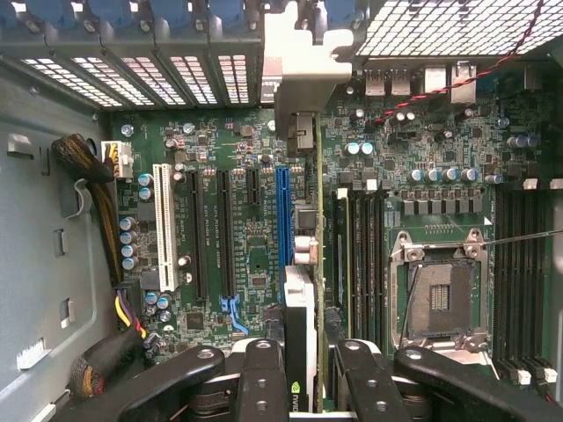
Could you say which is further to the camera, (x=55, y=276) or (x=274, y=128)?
(x=274, y=128)

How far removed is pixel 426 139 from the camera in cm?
25.2

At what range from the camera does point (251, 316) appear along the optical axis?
25.3cm

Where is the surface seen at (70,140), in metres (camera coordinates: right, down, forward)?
(-0.106, -0.038, 0.173)

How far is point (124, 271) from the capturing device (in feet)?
0.798

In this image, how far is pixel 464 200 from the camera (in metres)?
0.250

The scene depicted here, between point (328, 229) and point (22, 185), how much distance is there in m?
0.181

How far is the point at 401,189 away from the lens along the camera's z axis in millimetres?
253

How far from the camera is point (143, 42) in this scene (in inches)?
5.20

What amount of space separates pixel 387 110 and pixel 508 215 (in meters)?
0.128

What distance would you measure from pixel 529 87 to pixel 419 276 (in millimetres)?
148

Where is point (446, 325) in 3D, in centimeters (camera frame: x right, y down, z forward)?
(12.6, 8.4, 26.0)

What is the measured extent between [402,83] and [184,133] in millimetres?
153

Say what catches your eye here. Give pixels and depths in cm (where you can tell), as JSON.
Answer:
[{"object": "green circuit board", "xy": [251, 255], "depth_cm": 24.9}, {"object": "gpu", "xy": [299, 300]}]

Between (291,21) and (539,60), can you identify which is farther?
(539,60)

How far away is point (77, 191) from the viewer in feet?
0.624

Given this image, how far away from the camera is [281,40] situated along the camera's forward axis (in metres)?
0.137
